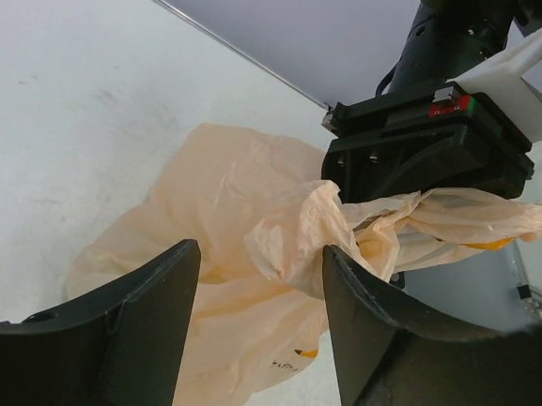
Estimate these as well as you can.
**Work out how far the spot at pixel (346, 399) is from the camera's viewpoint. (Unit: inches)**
Around 4 in.

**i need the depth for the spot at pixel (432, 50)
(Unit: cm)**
22 cm, roughly.

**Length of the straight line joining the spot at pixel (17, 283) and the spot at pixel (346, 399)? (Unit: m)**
0.33 m or so.

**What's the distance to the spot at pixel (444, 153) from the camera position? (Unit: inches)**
Estimated at 7 in.

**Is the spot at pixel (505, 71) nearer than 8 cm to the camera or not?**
no

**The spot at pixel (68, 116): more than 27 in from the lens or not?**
no

